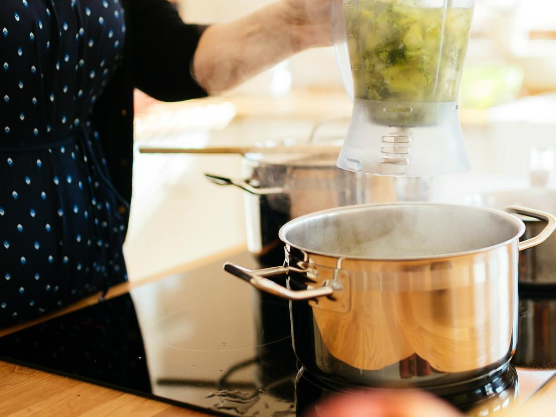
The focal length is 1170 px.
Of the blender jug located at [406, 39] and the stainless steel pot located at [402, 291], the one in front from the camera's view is the stainless steel pot.
